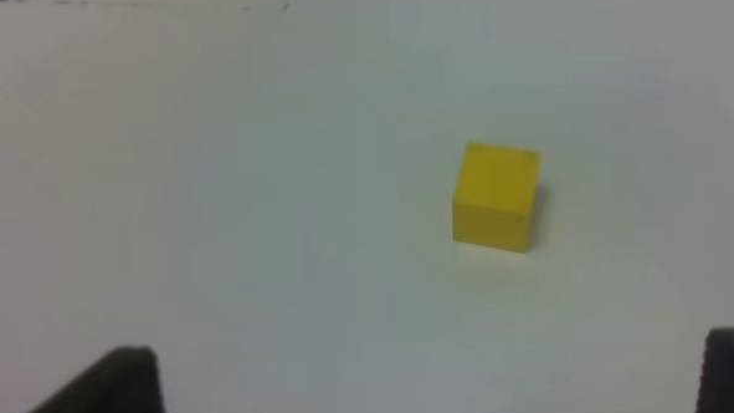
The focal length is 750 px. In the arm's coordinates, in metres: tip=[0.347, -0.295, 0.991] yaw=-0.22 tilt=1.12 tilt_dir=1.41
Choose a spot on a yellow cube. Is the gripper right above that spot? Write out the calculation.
Yellow cube: at (496, 197)
Spot straight below the gripper: below the picture
Gap right in the picture ≈ 0.033 m
Gap up in the picture ≈ 0.192 m
Picture right, in the arm's axes = (cos(yaw), sin(yaw)) = (cos(-0.22), sin(-0.22)) = (0.976, -0.218)
Picture up, in the arm's axes = (-sin(yaw), cos(yaw)) = (0.218, 0.976)
Move = gap right · picture right + gap up · picture up = 0.033 · (0.976, -0.218) + 0.192 · (0.218, 0.976) = (0.074, 0.180) m
Goal = tip + move = (0.347, -0.295) + (0.074, 0.180) = (0.421, -0.115) m
Length of the move = √(0.074² + 0.180²) = 0.195 m
Lined up (within 0.02 m)? 0.195 ≥ 0.02, so no
